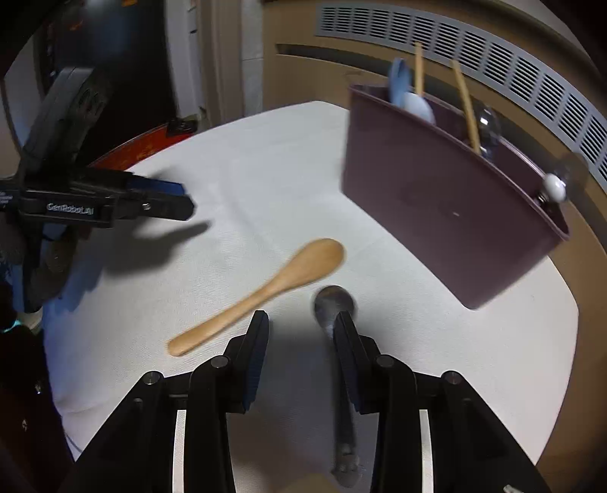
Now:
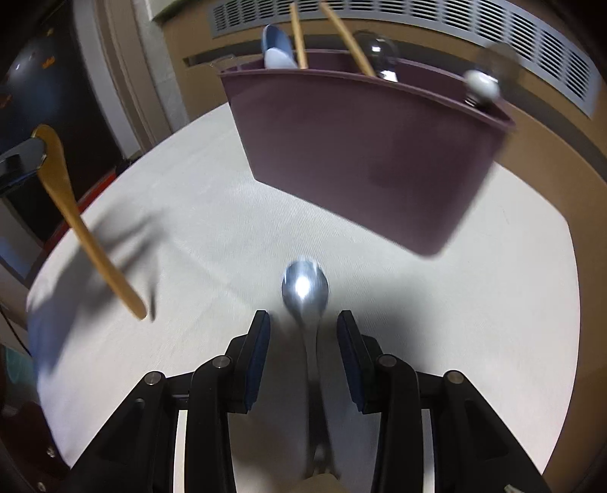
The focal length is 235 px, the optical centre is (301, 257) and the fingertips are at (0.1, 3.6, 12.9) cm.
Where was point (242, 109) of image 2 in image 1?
[360, 130]
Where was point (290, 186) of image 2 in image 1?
[376, 212]
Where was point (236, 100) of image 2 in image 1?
[357, 120]
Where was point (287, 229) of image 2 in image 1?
[365, 250]
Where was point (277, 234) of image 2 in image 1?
[356, 252]
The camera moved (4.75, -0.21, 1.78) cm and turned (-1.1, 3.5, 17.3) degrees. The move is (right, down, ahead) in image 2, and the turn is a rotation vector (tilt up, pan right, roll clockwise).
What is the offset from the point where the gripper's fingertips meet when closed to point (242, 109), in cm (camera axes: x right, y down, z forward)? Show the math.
Match in image 1: (360, 130)
Lens distortion: too large to triangulate
Estimated depth ≈ 14.3 cm
Right of the camera ≈ -4.3 cm
Down from the camera ≈ -10.9 cm
From the fingertips = (right, down, depth) - fingertips = (-4.3, -10.9, 14.3) - (0.1, 3.6, 12.9) = (-4.4, -14.5, 1.4) cm
Between the fingers? no
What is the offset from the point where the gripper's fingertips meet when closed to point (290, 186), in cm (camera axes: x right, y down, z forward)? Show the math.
Match in image 1: (376, 212)
Lens distortion: small
With the camera's turn undone = (376, 212) rotated by (1.1, -3.5, -17.3) degrees = (344, 190)
Disparity in x = 344 - 290 = 54 px
Pixels from centre = 344 - 301 = 43 px
Depth = (focal length * move right - pixels from centre * move ahead) / disparity = (235 * 4.75 - 43 * 1.78) / 54 = (1116.25 - 76.54) / 54 = 1039.71 / 54 = 19.3 cm
Right of the camera ≈ -1.0 cm
Down from the camera ≈ -6.0 cm
From the fingertips = (right, down, depth) - fingertips = (-1.0, -6.0, 19.3) - (0.1, 3.6, 12.9) = (-1.1, -9.6, 6.4) cm
Between the fingers? no
